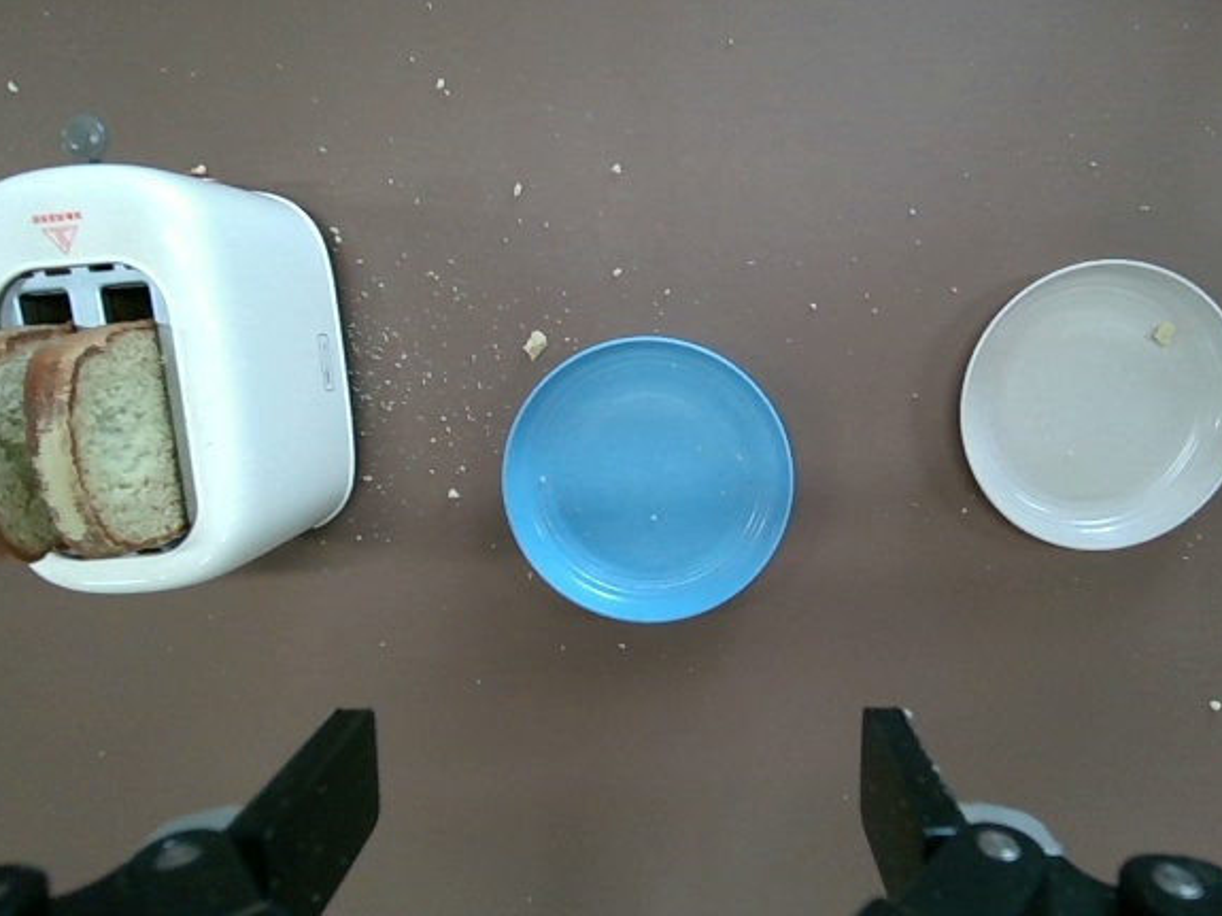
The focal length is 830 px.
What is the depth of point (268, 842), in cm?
11.3
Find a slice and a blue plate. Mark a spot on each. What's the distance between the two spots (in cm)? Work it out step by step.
Slice: at (103, 443), depth ≈ 37.6 cm
Blue plate: at (647, 468), depth ≈ 57.8 cm
Difference across the image ≈ 24.5 cm
Depth difference = 57.8 - 37.6 = 20.2 cm
Straight-line distance = sqrt(difference across the image^2 + depth difference^2) = sqrt(24.5^2 + 20.2^2) = 31.8 cm
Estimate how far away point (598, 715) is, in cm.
60.7
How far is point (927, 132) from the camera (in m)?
0.56
